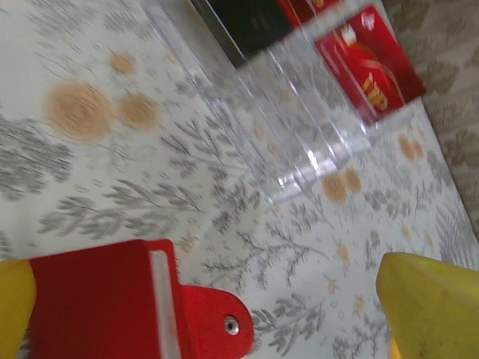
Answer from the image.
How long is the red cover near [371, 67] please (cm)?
The length of the red cover near [371, 67] is about 8.1 centimetres.
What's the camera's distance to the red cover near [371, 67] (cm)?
From the viewpoint of this photo, the red cover near [371, 67] is 27.9 centimetres away.
